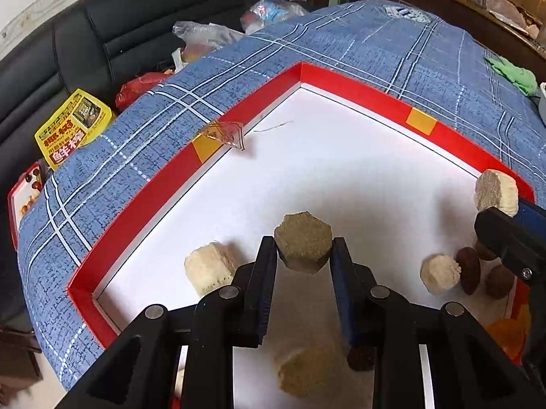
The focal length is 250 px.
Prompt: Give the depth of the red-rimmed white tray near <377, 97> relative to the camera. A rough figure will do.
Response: 20 centimetres or so.

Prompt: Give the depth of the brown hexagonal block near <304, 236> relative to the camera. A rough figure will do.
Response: 11 centimetres or so.

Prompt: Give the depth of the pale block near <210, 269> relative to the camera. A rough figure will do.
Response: 11 centimetres or so.

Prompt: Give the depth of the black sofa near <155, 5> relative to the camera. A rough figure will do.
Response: 64 centimetres or so.

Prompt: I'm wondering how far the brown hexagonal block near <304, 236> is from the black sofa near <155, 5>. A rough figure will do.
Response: Straight line: 103 centimetres.

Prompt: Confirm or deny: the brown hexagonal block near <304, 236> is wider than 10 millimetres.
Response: yes

